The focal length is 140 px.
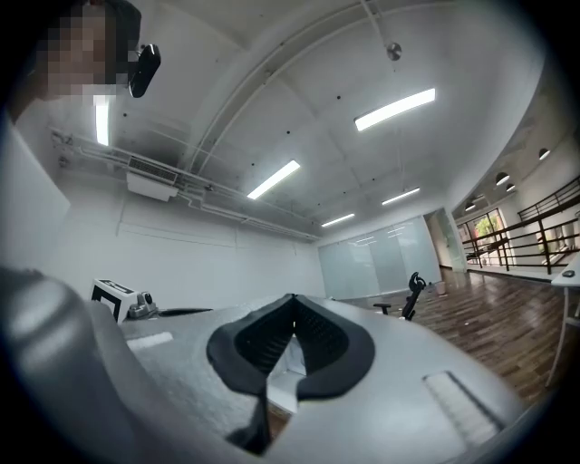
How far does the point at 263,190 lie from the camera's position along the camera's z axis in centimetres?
227.0

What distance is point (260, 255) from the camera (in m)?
3.575

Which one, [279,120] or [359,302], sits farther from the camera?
[359,302]

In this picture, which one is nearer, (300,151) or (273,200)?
(300,151)

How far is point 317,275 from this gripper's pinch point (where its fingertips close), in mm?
5346

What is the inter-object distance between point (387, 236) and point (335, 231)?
1902 mm

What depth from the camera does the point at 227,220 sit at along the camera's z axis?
10.531 feet

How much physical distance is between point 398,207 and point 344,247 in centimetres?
235.0

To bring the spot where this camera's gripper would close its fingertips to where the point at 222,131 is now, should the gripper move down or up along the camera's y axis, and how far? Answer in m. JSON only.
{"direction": "up", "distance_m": 1.480}

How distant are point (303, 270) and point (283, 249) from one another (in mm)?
1068

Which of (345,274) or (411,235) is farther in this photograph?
(345,274)

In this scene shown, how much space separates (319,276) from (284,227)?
8.540ft

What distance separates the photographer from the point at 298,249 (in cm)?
478.2

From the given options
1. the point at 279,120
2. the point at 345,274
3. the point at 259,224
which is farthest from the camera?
the point at 345,274

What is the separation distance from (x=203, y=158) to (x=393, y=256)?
5562 mm

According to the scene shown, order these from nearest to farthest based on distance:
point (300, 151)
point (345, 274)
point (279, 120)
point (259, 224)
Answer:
point (279, 120) → point (300, 151) → point (259, 224) → point (345, 274)

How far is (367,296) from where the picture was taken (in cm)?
399.3

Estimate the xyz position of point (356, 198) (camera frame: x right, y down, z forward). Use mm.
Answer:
(1965, -973, 4063)

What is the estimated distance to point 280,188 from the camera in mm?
3595

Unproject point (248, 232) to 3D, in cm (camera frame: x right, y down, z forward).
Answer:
(-122.9, 10.1, 355.1)

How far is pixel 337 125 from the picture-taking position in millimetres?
2013

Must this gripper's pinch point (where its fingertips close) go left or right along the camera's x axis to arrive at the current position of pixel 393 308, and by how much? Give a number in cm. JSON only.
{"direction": "right", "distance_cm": 253.7}

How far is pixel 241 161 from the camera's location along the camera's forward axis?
2.503m

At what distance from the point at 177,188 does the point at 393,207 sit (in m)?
5.718

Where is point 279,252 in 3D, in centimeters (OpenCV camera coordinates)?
(-45.7, 72.4, 410.2)

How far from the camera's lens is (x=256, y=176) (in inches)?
117.92

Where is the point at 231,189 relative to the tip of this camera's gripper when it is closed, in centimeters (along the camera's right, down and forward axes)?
(-115.6, -77.0, 223.2)
